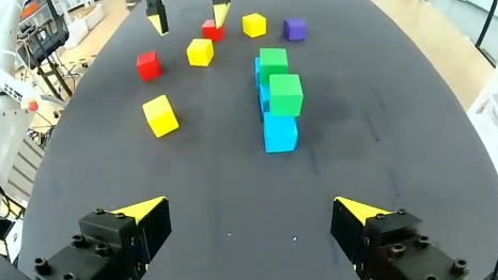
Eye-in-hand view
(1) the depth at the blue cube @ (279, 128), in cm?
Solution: 21.3
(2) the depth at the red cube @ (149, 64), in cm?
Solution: 29.6
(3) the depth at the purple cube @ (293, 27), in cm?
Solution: 34.4
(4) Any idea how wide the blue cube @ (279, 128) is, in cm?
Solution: 3.1
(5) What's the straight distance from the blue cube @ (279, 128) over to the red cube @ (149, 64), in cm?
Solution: 21.8
